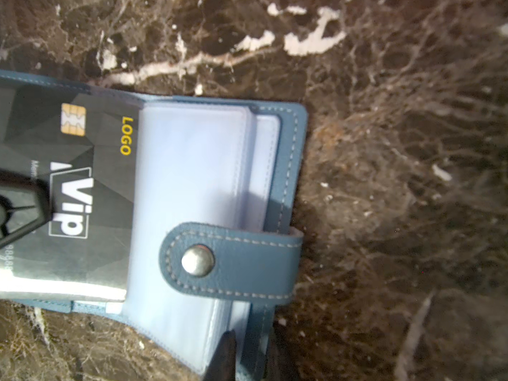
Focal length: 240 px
Q1. Is a right pan the correct fix for the black VIP credit card @ (62,134) being off-centre?
A1. no

Q2. If you push the black VIP credit card @ (62,134) sideways from its right side, as seen from the camera, does it move toward the gripper or away from the gripper?
A2. away from the gripper

